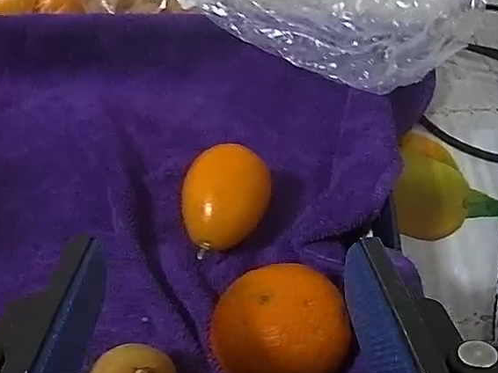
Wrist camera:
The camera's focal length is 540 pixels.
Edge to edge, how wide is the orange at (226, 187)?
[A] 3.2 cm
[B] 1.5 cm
[A] 3.2 cm

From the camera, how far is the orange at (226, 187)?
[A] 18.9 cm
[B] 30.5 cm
[A] 18.9 cm

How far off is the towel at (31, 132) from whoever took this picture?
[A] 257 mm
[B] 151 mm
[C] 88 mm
[A] 257 mm

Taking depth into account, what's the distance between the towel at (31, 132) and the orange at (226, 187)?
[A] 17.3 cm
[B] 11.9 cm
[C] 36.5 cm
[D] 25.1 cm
[B] 11.9 cm

